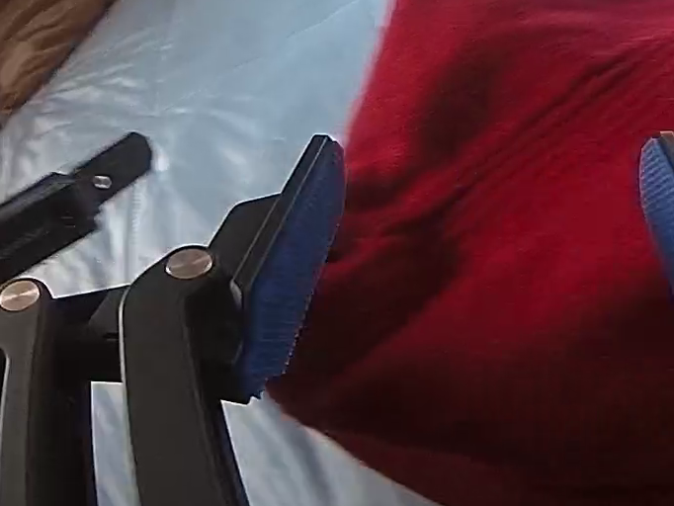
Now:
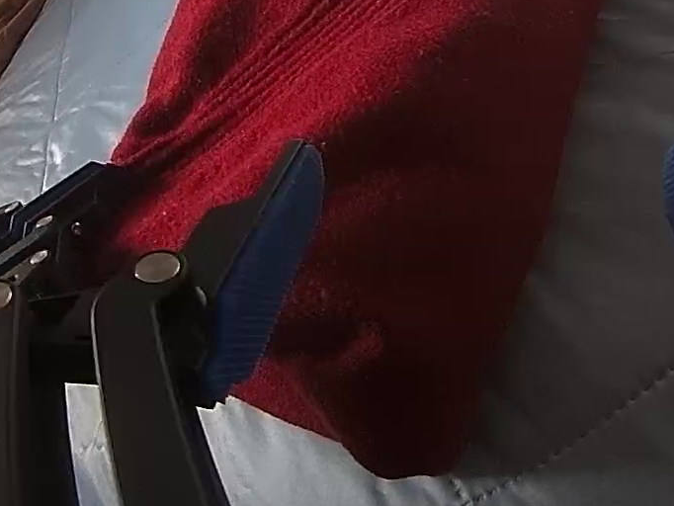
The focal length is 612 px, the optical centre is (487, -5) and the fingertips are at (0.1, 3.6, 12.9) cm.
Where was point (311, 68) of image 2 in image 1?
[591, 166]
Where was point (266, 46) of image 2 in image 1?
[517, 128]
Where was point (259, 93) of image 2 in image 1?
[519, 186]
